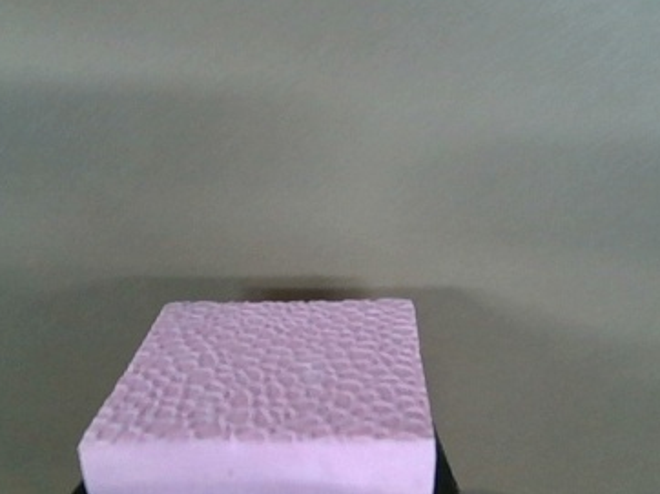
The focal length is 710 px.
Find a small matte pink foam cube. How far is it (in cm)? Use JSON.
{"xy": [257, 451], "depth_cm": 11.8}
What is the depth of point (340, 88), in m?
0.189
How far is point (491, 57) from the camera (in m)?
0.185
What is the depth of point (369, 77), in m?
0.188
